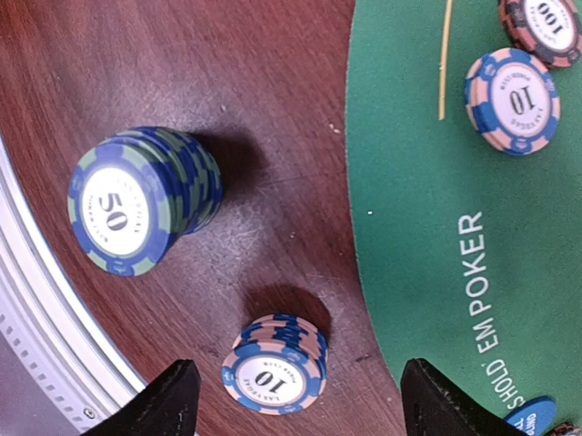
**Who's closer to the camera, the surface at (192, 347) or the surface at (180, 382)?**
It's the surface at (180, 382).

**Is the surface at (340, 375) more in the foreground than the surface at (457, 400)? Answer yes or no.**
No

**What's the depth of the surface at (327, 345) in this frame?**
Approximately 12.8 cm.

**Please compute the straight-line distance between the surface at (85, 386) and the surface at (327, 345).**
About 17.3 cm.

